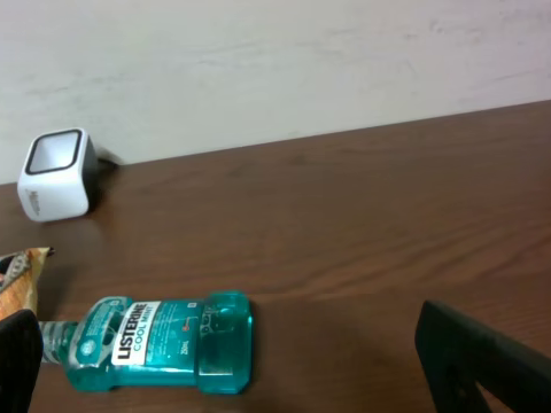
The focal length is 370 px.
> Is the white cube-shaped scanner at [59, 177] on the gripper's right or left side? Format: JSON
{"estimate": "left"}
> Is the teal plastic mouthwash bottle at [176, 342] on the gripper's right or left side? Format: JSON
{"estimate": "left"}
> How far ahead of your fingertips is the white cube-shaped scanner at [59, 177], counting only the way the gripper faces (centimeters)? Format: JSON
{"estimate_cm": 36.8}
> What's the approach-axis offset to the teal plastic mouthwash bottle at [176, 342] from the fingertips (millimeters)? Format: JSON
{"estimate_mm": 118}
